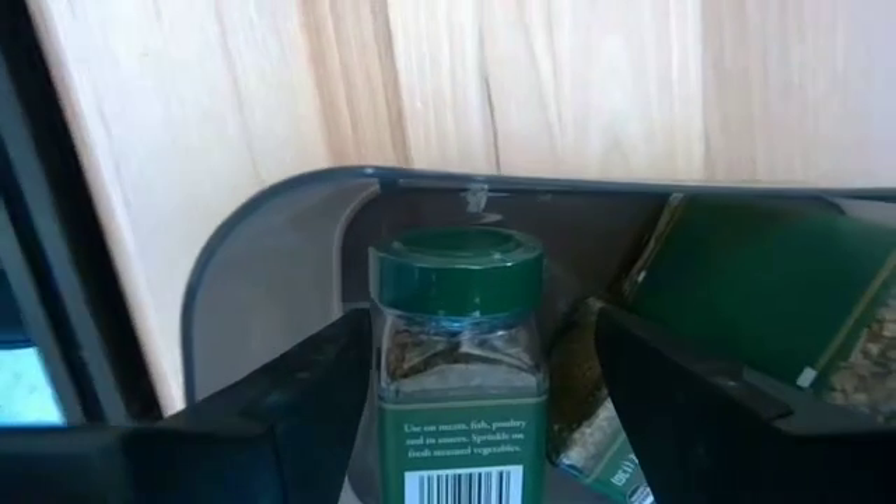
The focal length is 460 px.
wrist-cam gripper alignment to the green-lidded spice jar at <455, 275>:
0.9 cm to the left and 1.8 cm up
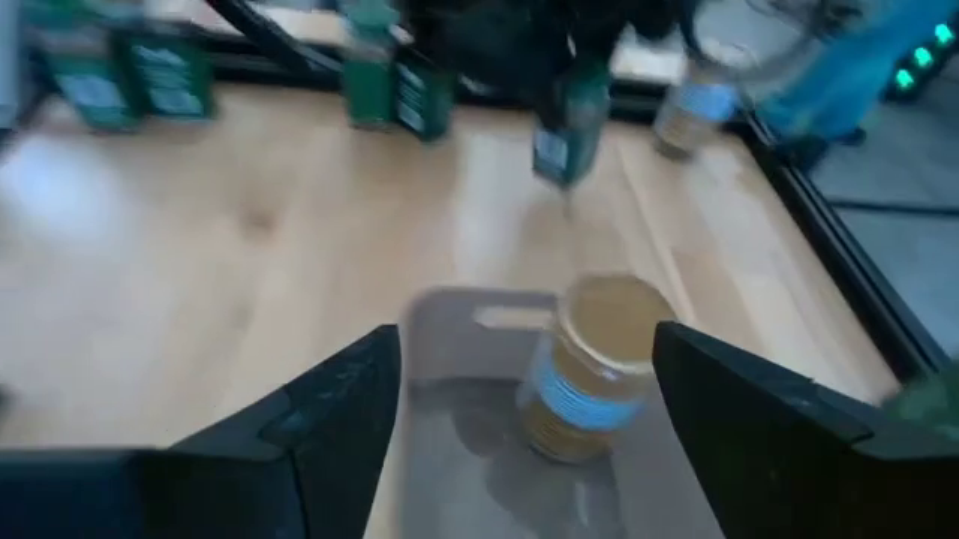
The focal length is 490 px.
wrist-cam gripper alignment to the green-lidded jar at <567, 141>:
5.7 cm to the right and 1.6 cm up
